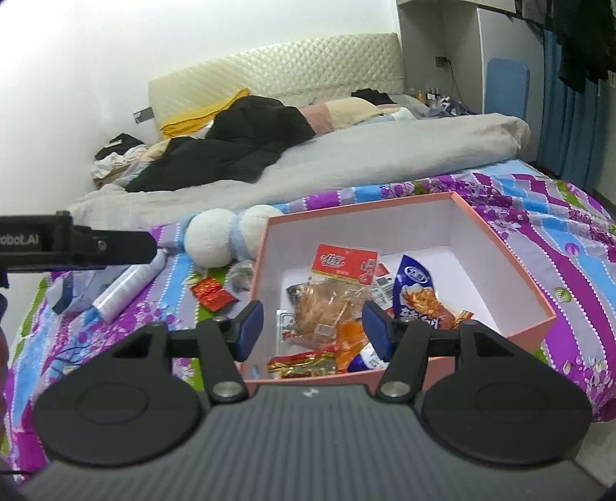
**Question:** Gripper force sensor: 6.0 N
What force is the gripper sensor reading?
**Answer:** 6.0 N

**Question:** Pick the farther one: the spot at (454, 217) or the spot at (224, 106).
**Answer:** spot at (224, 106)

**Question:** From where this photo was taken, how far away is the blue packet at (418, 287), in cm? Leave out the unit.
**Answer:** 32.5

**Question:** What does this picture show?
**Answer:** A black gripper is in front of an open pink box of colourful packets, with a bed covered in bedding and clothes behind it.

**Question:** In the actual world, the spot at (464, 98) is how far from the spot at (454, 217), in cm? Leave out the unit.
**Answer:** 179.9

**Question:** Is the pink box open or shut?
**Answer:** The pink box is open.

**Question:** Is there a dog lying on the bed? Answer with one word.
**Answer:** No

